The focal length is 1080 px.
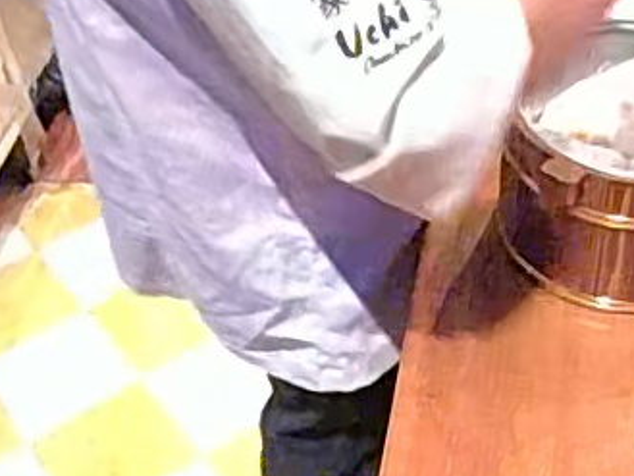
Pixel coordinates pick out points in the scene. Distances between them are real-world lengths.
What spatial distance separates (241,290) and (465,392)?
0.209 meters

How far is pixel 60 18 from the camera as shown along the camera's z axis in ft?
2.281

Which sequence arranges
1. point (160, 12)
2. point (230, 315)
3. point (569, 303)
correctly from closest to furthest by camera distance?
1. point (160, 12)
2. point (569, 303)
3. point (230, 315)

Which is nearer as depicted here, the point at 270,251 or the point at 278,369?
the point at 270,251

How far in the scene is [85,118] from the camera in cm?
79.6

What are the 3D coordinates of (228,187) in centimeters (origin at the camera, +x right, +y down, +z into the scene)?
(-6.1, -3.5, 77.7)

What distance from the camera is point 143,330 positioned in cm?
220.5

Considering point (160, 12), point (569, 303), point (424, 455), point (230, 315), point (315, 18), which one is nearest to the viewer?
point (315, 18)

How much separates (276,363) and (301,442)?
8.65 inches

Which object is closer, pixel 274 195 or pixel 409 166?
pixel 409 166

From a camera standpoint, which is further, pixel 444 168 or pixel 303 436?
pixel 303 436

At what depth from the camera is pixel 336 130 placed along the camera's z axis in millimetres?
517

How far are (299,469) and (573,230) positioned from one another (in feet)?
1.732

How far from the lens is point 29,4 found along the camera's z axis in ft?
6.744

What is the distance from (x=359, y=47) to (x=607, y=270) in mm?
336

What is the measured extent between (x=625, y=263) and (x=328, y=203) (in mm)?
220

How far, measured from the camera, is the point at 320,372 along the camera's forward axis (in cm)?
91.3

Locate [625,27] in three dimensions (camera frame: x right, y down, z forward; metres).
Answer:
(0.240, -0.165, 0.828)

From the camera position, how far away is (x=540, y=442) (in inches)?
27.66

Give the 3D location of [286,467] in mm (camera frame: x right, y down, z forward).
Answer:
(-32, 244, 1166)

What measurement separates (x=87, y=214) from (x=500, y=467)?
1.621 metres

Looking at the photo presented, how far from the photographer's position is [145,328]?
86.76 inches

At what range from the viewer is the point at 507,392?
28.74 inches
